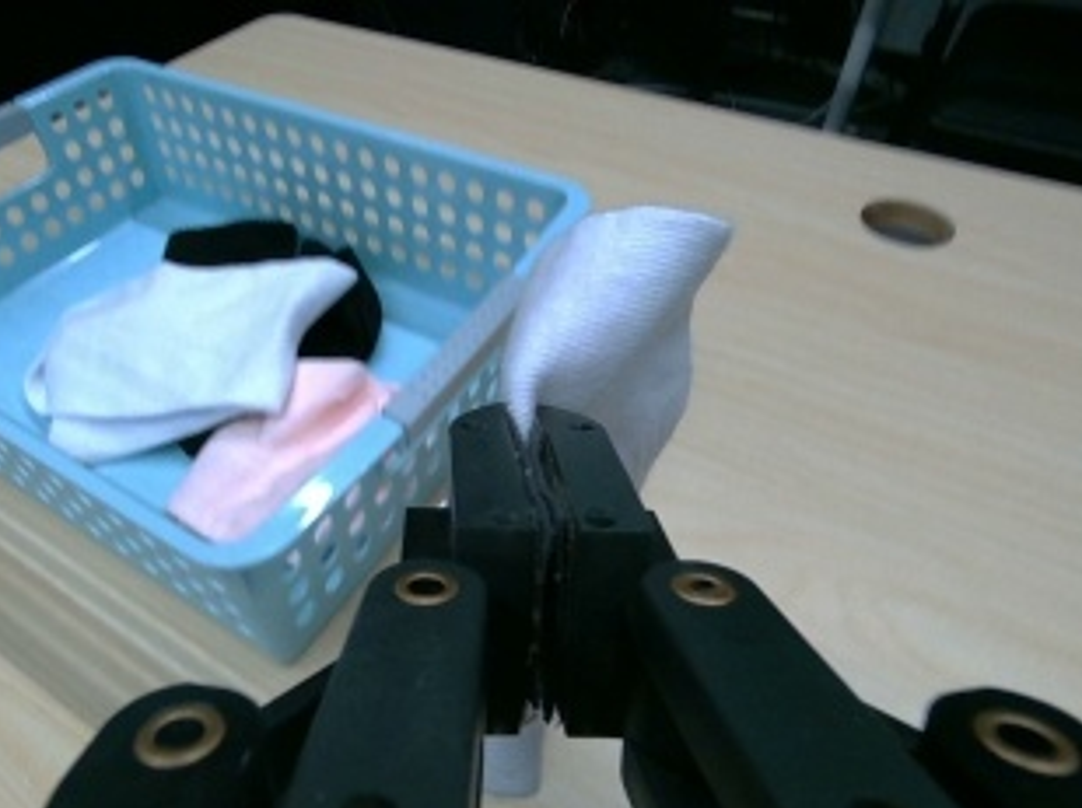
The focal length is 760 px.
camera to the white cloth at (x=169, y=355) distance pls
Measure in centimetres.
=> The distance from the camera to the white cloth at (x=169, y=355) is 32.0 centimetres.
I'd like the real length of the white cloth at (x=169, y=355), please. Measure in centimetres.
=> The estimate for the length of the white cloth at (x=169, y=355) is 14.5 centimetres.
